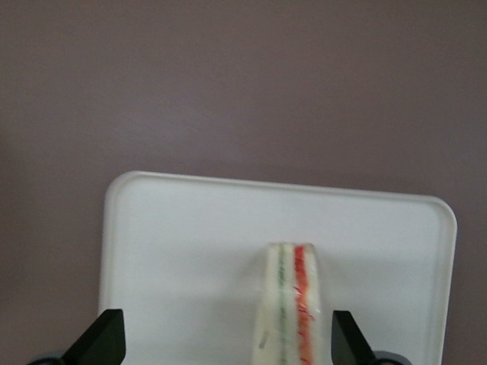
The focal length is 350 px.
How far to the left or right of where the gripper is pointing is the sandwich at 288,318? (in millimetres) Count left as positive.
-42
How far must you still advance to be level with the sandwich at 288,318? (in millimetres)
161
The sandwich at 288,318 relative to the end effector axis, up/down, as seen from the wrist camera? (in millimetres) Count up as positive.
-86
